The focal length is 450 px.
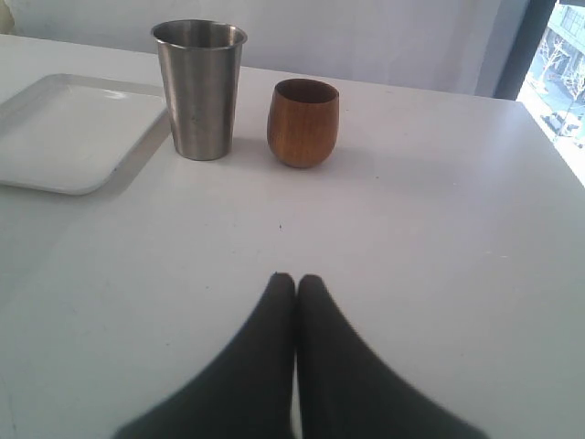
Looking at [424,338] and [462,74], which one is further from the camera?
[462,74]

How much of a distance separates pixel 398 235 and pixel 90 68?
53.8 centimetres

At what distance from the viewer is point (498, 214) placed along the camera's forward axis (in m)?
0.454

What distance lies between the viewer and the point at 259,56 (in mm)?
760

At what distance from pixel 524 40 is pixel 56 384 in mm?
1121

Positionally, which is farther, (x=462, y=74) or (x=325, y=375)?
(x=462, y=74)

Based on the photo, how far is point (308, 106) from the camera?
44.1 cm

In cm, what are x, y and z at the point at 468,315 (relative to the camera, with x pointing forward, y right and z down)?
(33.9, 13.2, 8.7)

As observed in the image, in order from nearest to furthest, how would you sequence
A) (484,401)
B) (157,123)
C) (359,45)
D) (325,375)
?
(325,375)
(484,401)
(157,123)
(359,45)

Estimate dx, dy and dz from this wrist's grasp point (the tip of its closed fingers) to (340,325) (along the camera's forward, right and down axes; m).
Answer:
(-0.031, 0.008, -0.009)

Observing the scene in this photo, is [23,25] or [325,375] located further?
[23,25]

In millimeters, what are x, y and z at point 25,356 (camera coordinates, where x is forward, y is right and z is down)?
(282, -165, 97)

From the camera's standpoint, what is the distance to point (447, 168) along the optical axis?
52.3cm

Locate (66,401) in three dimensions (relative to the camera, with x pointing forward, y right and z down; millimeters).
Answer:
(260, -129, 116)

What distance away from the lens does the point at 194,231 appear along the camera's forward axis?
39.3 cm

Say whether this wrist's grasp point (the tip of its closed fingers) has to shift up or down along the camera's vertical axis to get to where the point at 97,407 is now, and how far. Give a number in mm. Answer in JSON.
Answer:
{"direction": "down", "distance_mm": 84}

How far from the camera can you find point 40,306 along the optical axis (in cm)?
31.4

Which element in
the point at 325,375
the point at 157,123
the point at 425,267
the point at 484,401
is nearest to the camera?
the point at 325,375

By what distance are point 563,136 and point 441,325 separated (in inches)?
78.58

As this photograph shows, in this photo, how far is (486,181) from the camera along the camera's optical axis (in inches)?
19.95

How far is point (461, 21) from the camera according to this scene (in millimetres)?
693

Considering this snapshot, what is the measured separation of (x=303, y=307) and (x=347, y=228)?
1.051ft

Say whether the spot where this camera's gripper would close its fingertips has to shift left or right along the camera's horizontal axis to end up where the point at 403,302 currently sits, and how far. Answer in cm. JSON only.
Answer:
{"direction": "right", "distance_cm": 8.4}

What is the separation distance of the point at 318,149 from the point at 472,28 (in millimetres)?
397

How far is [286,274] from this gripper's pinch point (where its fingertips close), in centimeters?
21.2

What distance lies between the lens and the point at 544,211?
46.6cm

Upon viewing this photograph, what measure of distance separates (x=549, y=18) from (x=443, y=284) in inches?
36.28
